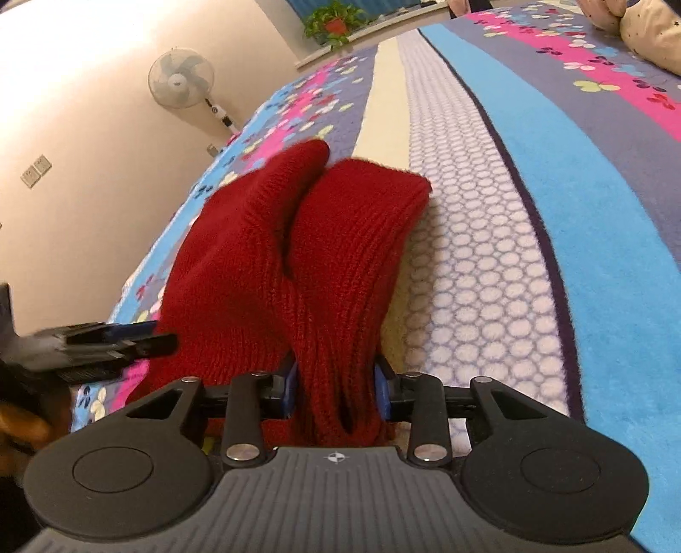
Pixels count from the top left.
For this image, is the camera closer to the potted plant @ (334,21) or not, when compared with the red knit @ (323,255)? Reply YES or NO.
NO.
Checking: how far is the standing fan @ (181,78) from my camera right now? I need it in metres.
1.480 m.
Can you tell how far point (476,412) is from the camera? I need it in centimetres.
7.7 cm.
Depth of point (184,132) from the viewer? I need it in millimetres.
1800 mm.
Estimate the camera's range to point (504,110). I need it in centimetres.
33.5 cm.
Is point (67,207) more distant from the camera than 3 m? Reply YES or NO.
NO.
